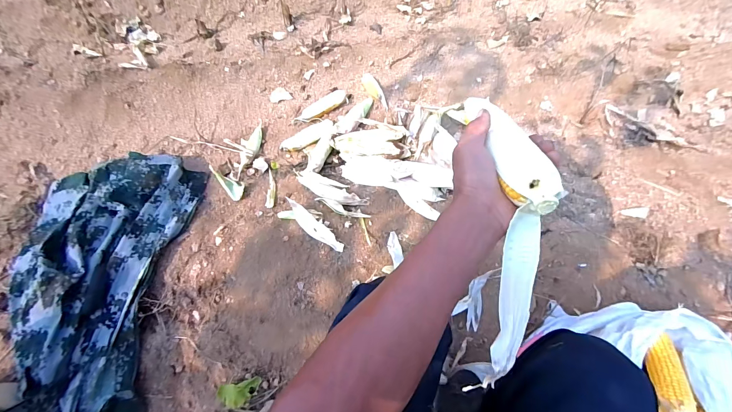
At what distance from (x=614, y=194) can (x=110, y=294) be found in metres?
1.351

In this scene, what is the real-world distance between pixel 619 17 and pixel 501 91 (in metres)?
0.774

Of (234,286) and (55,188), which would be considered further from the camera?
(55,188)

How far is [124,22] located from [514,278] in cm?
172.0

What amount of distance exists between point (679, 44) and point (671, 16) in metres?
0.274

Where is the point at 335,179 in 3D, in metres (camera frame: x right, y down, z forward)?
(-0.094, -0.082, 0.970)

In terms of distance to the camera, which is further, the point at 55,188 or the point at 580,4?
the point at 580,4

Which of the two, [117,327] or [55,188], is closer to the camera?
[117,327]

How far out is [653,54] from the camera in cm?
125.8

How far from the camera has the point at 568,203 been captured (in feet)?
2.944

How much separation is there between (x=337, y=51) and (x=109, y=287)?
3.468ft

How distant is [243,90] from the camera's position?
1.152m

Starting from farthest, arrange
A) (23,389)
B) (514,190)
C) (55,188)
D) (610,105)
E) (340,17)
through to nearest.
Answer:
(340,17)
(610,105)
(55,188)
(23,389)
(514,190)

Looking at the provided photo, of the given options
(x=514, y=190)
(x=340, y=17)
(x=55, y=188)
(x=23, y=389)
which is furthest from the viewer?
(x=340, y=17)

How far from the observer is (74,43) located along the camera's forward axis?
4.170 feet

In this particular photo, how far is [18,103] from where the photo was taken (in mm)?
1070

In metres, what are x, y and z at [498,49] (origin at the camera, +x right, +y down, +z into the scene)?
(0.528, -0.624, 1.248)

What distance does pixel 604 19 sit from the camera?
1.363m

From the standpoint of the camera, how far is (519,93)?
1177mm

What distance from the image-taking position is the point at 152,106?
1.110m

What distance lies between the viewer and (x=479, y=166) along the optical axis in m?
0.320

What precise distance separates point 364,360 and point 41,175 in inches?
52.12

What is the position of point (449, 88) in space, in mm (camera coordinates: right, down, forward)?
(310, -433, 1154)
